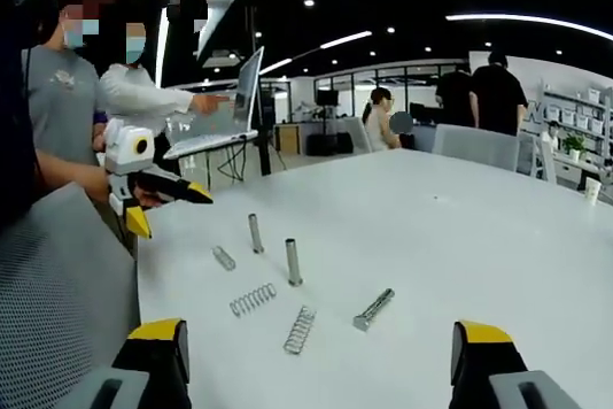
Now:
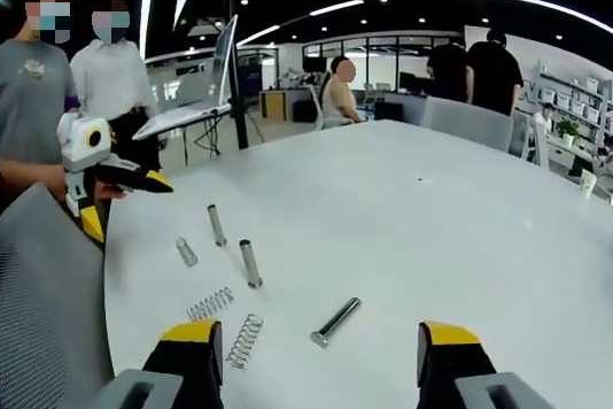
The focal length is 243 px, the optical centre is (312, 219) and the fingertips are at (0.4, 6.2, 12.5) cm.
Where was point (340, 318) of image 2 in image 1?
[378, 306]
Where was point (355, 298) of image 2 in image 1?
[389, 289]
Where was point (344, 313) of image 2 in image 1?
[381, 302]
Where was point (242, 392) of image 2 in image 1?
[294, 374]
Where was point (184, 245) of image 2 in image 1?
[221, 252]
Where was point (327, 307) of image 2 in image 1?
[366, 298]
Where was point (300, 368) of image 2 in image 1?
[345, 349]
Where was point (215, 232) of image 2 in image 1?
[253, 240]
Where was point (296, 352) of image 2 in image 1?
[341, 335]
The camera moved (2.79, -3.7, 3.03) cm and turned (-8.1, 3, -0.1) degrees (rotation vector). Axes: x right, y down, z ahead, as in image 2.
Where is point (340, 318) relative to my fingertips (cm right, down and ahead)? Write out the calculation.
In image 1: (378, 306)
Lens distortion: small
Without the rotation = (378, 306) rotated by (8.1, -3, 0.1) degrees = (362, 268)
Disparity in y = 268 − 318 = -50 px
Pixels from centre = 268 − 219 = 49 px
Depth = (focal length × move down − pixels from centre × move ahead) ÷ disparity = (243 × (-3.7) − 49 × 3.03) ÷ (-50) = (-899.1 − 148.47) ÷ (-50) = -1047.57 ÷ (-50) = 21.0 cm
Right of the camera ≈ 2.5 cm
Down from the camera ≈ 9.1 cm
From the fingertips = (right, down, depth) − fingertips = (2.5, 9.1, 21.0) − (0.4, 6.2, 12.5) = (2.1, 2.9, 8.5) cm
Would the fingertips close on that exact spot? no
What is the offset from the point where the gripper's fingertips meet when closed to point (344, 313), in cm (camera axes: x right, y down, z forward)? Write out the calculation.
In image 1: (381, 302)
Lens distortion: small
Without the rotation = (381, 302) rotated by (8.1, -3, 0.1) degrees = (365, 264)
Disparity in y = 264 − 313 = -49 px
Pixels from centre = 264 − 219 = 45 px
Depth = (focal length × move down − pixels from centre × move ahead) ÷ disparity = (243 × (-3.7) − 45 × 3.03) ÷ (-49) = (-899.1 − 136.35) ÷ (-49) = -1035.45 ÷ (-49) = 21.1 cm
Right of the camera ≈ 2.9 cm
Down from the camera ≈ 8.7 cm
From the fingertips = (right, down, depth) − fingertips = (2.9, 8.7, 21.1) − (0.4, 6.2, 12.5) = (2.5, 2.5, 8.6) cm
Would the fingertips close on that exact spot? no
